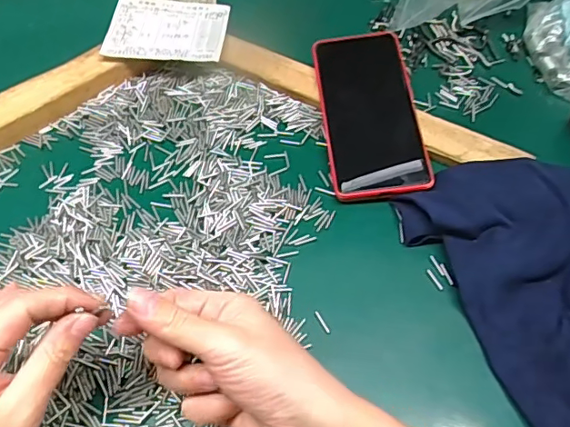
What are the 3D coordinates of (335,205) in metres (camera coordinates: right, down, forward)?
(0.039, -0.006, 0.426)

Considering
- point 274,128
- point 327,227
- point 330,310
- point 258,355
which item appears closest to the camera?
point 258,355

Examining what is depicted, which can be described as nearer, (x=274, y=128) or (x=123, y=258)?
(x=123, y=258)

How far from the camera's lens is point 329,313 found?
375mm

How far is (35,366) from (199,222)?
7.04 inches

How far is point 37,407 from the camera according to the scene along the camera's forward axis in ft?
0.82

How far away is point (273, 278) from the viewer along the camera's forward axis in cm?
38.7

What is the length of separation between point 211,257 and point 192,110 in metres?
0.16

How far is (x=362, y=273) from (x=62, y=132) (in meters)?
0.29

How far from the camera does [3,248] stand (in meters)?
0.40

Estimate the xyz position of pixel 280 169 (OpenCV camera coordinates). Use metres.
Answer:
(-0.004, -0.037, 0.445)

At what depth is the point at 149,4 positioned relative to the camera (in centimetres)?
52.1

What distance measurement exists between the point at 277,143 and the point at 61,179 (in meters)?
0.18

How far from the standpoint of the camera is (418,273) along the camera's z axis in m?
0.39

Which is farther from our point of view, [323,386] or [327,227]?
[327,227]

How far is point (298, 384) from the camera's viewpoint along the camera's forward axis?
0.880 feet

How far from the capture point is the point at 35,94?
17.98 inches

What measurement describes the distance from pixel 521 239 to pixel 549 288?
3.9cm

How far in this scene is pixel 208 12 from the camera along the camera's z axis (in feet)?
1.71

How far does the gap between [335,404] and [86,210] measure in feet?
0.83

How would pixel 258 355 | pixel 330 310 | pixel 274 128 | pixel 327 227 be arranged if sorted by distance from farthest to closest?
pixel 274 128 → pixel 327 227 → pixel 330 310 → pixel 258 355

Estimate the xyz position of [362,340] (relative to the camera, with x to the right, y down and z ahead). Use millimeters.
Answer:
(52, 85, 365)

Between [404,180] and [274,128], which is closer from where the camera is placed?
[404,180]
